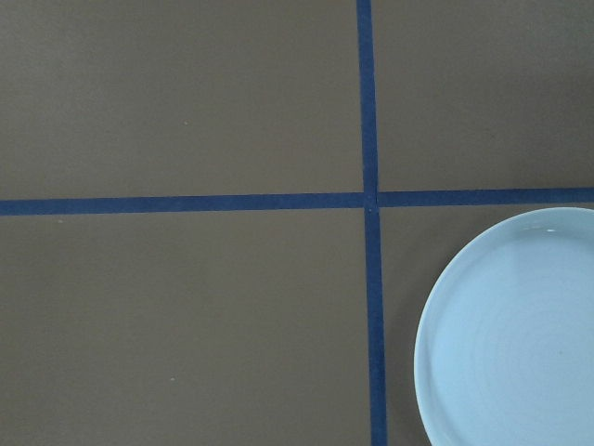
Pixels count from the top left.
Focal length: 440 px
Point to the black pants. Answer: I'd need a view that shows the black pants, and this one doesn't.
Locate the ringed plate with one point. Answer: (520, 334)
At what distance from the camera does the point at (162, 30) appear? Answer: 30.1 cm.
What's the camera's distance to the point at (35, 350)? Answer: 27.7 cm, roughly.
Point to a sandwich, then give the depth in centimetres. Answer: I can't spot any sandwich.
